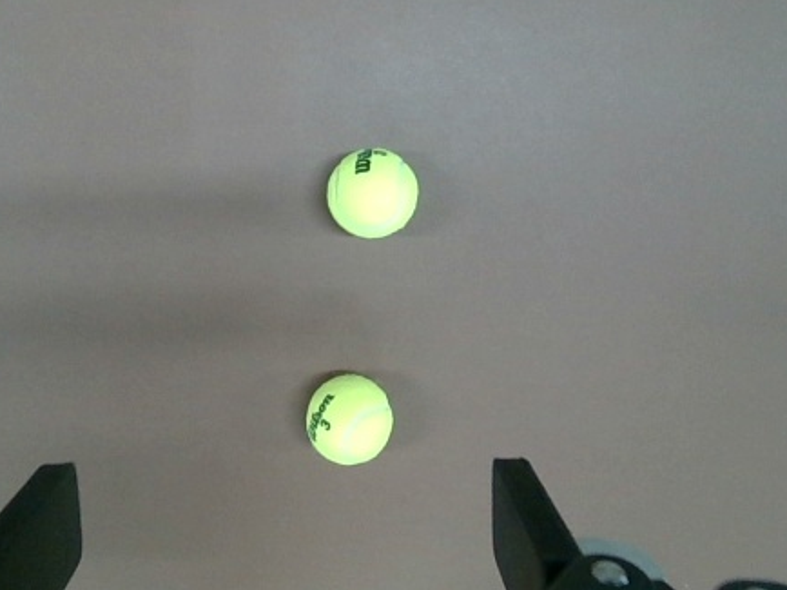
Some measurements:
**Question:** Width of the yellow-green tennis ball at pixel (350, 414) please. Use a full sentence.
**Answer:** A gripper closing on the yellow-green tennis ball at pixel (350, 414) needs an opening of about 65 millimeters.

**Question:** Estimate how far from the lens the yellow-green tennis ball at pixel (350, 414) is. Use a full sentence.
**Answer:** Along the camera's viewing axis, the yellow-green tennis ball at pixel (350, 414) is 525 millimeters out.

